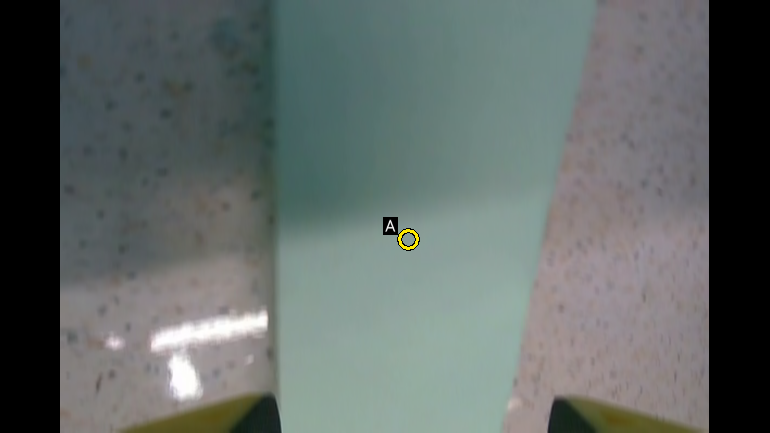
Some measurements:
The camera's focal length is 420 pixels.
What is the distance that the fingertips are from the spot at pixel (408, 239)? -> About 6.8 centimetres.
